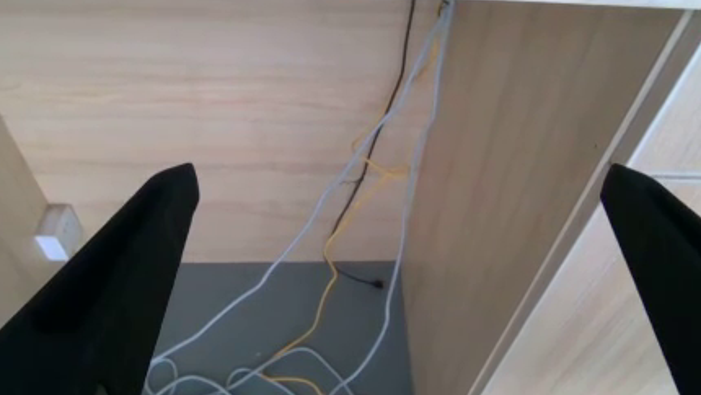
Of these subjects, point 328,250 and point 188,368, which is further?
point 328,250

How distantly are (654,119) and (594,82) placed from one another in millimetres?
82

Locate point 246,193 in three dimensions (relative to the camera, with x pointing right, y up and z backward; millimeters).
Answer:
(-197, 6, -1064)

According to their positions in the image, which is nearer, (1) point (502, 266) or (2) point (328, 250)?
(1) point (502, 266)

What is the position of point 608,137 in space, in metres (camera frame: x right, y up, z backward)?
(0.179, 0.041, -0.371)

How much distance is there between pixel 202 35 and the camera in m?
0.814

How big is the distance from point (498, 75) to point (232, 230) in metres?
0.716

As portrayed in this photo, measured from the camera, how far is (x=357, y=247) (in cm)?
119.1

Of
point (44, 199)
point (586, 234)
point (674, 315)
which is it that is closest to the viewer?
point (674, 315)

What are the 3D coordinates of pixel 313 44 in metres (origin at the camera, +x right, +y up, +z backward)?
(-0.053, 0.228, -0.827)

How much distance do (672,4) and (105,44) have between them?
30.70 inches

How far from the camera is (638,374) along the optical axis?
611 millimetres

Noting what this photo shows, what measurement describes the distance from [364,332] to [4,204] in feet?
2.261

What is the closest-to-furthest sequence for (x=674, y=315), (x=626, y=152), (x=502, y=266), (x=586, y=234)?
(x=674, y=315)
(x=626, y=152)
(x=586, y=234)
(x=502, y=266)

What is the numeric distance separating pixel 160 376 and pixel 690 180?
994 millimetres

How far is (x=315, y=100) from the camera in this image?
903 millimetres

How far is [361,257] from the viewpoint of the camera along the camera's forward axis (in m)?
1.217

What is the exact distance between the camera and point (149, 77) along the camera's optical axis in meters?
0.867

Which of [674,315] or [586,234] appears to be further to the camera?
[586,234]

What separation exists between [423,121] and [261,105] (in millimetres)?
272

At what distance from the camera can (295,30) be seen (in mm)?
808

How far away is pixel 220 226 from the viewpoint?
1.136m

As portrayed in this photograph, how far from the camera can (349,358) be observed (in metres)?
1.088
